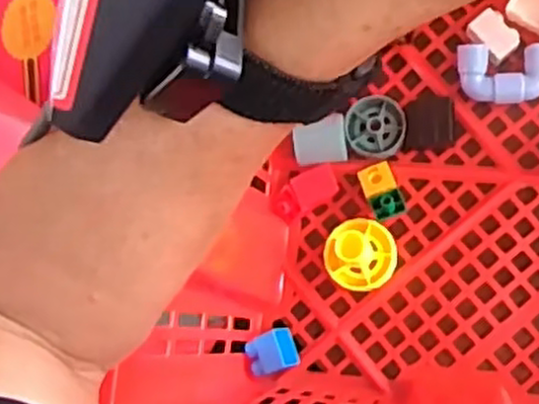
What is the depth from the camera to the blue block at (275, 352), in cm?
45.9
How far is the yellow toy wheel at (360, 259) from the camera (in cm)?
44.3
